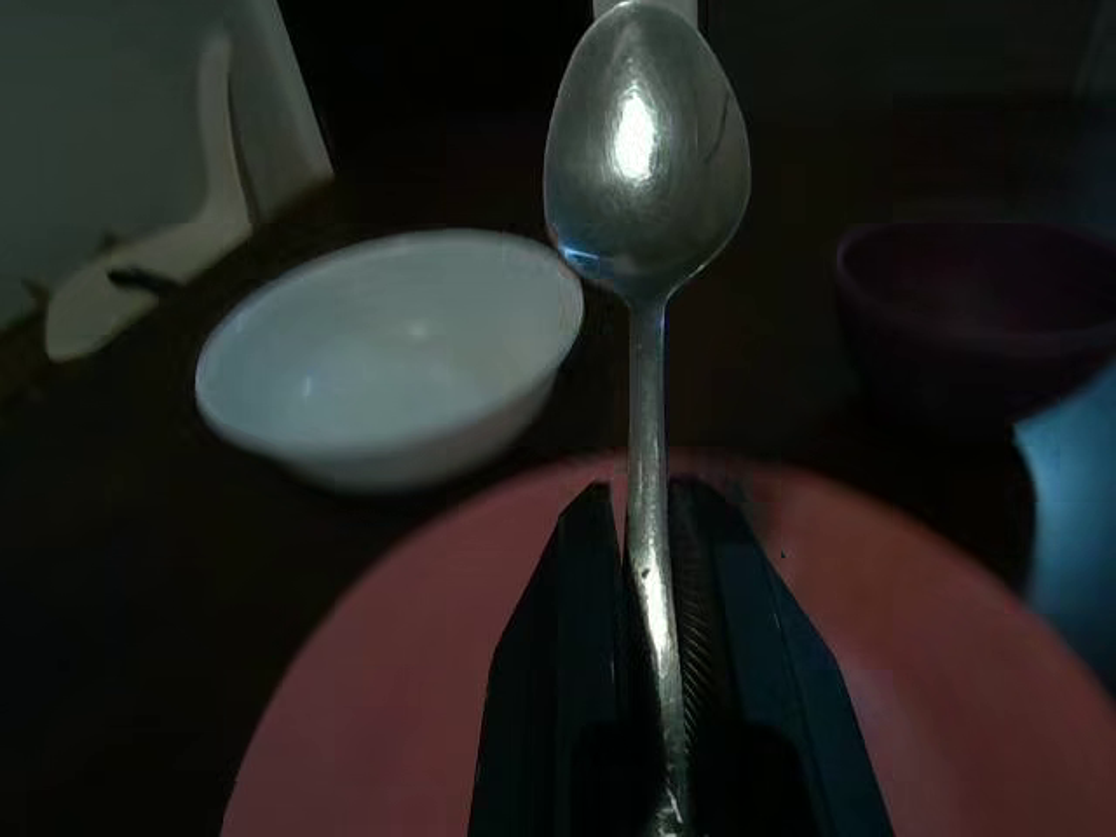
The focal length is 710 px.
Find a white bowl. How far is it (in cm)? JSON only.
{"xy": [386, 367], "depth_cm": 31.7}
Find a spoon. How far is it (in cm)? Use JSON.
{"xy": [646, 170], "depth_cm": 12.1}
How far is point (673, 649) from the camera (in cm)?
8.4
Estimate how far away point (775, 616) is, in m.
0.075
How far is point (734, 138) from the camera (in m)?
0.125
